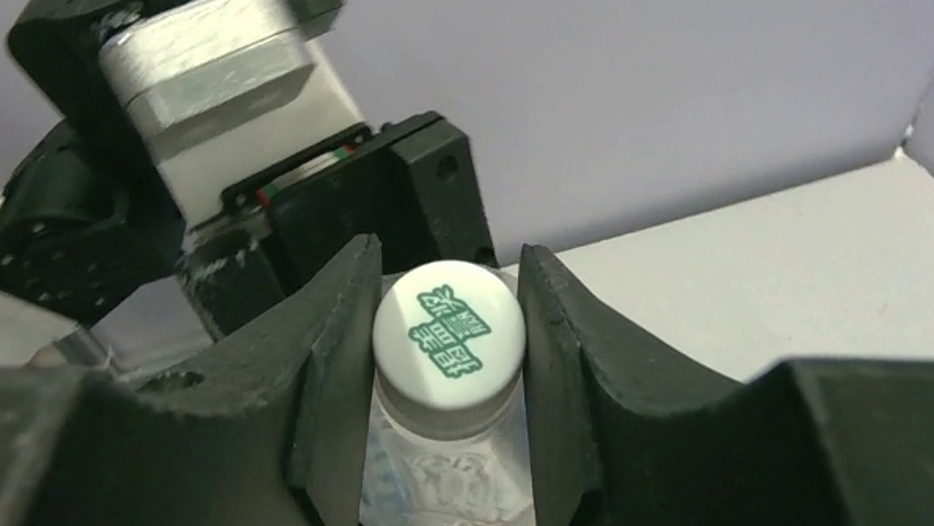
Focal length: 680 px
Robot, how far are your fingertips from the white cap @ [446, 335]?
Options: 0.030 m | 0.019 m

0.030 m

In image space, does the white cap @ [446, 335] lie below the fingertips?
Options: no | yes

yes

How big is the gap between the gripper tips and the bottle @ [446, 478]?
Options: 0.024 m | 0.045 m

0.045 m

